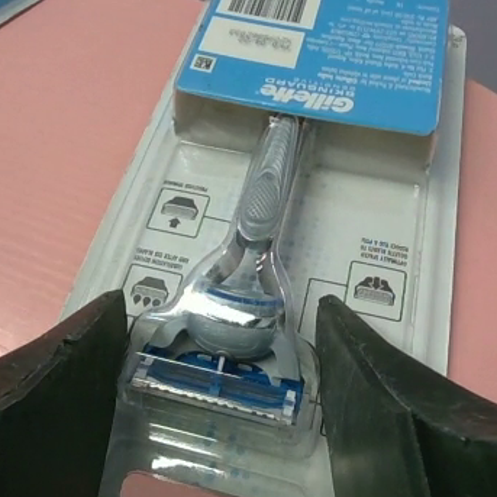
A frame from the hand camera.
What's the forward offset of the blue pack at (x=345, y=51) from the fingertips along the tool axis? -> About 0.081 m
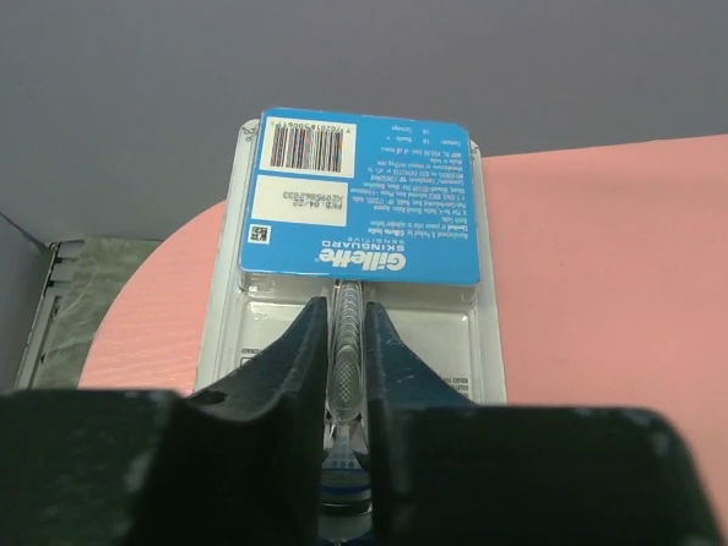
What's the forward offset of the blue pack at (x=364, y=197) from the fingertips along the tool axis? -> About 0.042 m
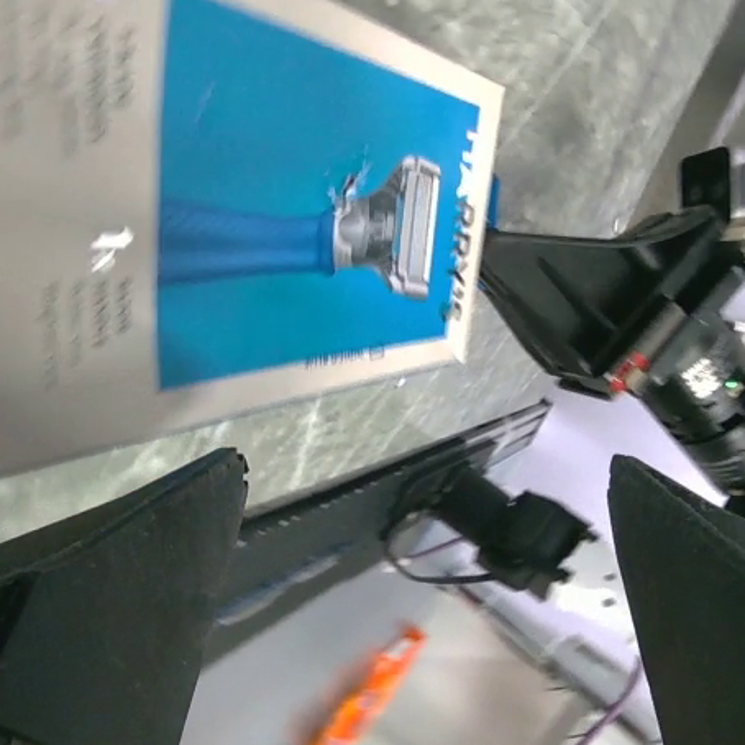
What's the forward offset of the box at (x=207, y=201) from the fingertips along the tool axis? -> About 0.051 m
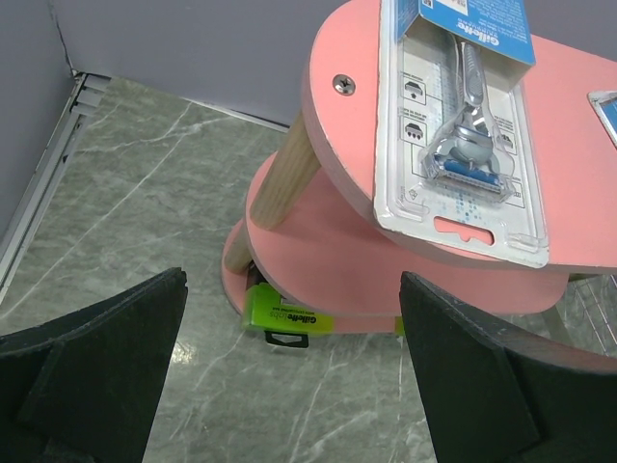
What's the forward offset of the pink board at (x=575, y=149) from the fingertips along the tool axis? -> About 0.118 m
